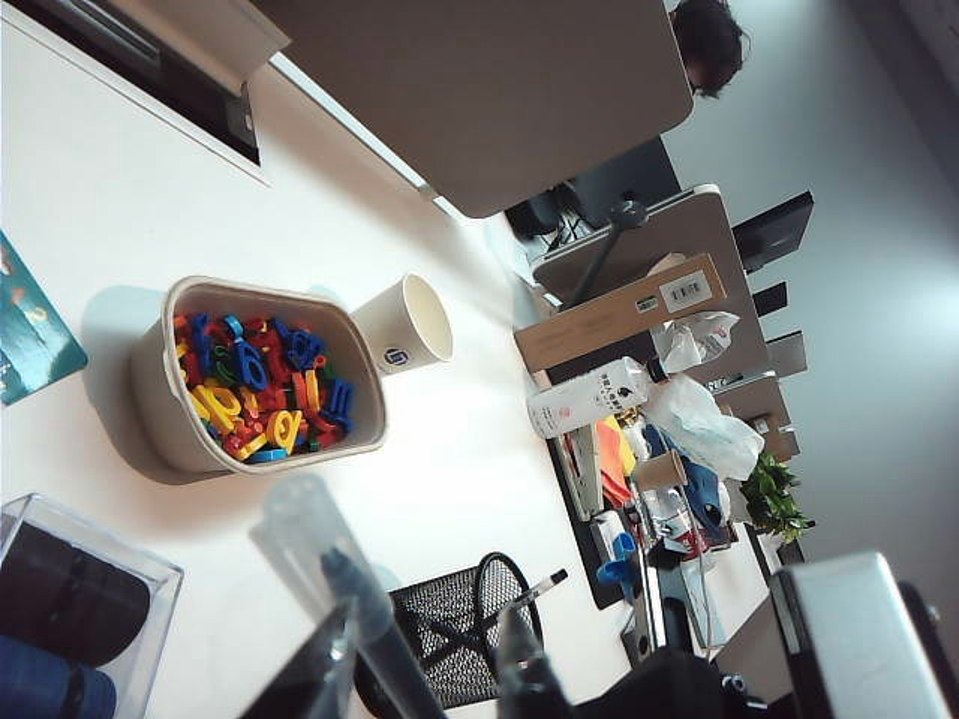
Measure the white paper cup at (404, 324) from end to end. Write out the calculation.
Actual size ≈ 6.4 cm
Edges: (386, 289), (424, 364)
Size in pixels = √((424 - 386)² + (364 - 289)²) = 84 px
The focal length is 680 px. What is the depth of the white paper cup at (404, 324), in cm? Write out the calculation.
Depth = focal length · actual size / size in pixels = 680 · 6.4 / 84 = 51.8 cm
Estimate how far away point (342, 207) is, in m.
0.661
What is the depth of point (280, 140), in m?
0.601
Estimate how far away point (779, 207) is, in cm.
148.2
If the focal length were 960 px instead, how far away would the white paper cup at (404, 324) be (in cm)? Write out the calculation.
Depth = focal length · actual size / size in pixels = 960 · 6.4 / 84 = 73.1 cm
